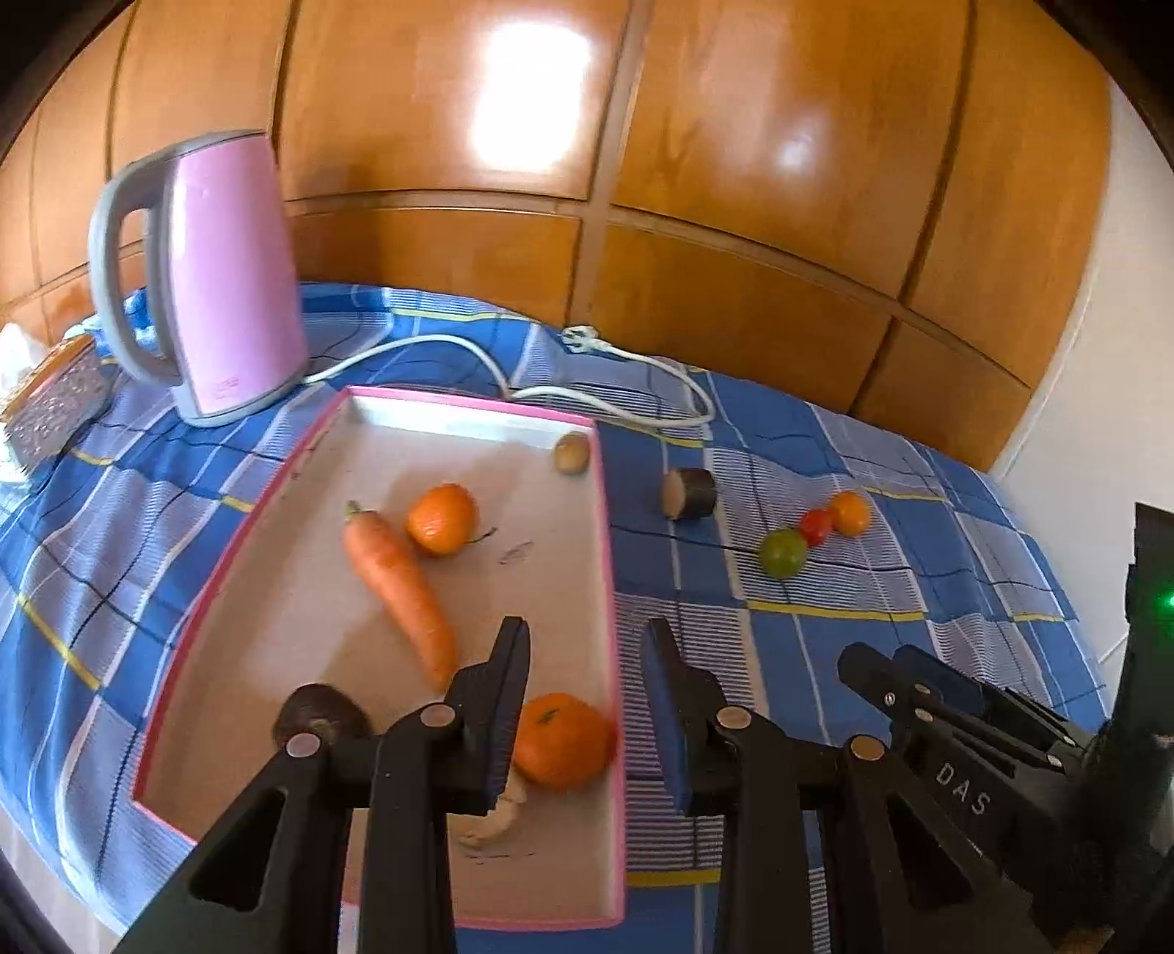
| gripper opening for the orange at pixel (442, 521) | 3.7 cm. |
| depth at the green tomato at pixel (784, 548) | 26.4 cm. |
